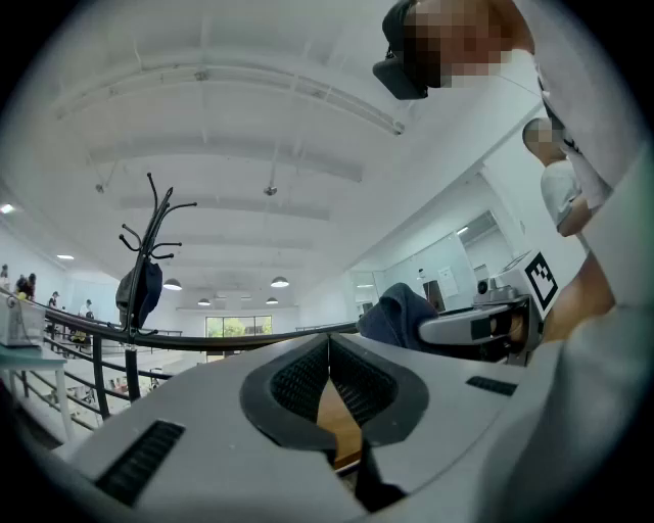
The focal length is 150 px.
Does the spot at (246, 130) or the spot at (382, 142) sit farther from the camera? Ranking the spot at (246, 130) and the spot at (382, 142) by depth, the farther comes out as the spot at (382, 142).
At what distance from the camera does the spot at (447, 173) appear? In this image, the depth of the spot at (447, 173) is roughly 6.1 ft.
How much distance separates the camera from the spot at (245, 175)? In this image, the depth of the spot at (245, 175) is roughly 10.5 ft.
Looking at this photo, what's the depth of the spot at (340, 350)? From the lens, the spot at (340, 350) is about 0.3 ft away.
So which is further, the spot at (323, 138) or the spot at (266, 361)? Of the two, the spot at (323, 138) and the spot at (266, 361), the farther is the spot at (323, 138).
